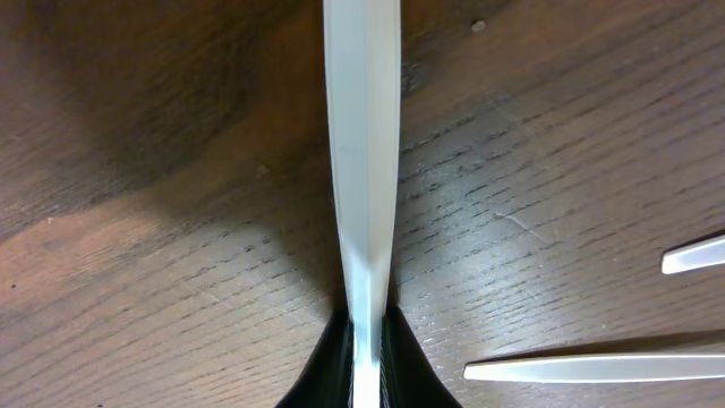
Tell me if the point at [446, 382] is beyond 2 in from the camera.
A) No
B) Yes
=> B) Yes
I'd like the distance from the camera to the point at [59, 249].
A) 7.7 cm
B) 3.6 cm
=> A) 7.7 cm
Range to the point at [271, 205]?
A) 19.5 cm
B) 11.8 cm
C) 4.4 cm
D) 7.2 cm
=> D) 7.2 cm
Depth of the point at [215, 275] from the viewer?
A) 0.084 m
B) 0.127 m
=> A) 0.084 m
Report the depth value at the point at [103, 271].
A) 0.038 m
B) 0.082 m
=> B) 0.082 m
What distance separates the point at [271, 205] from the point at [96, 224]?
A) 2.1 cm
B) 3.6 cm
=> B) 3.6 cm
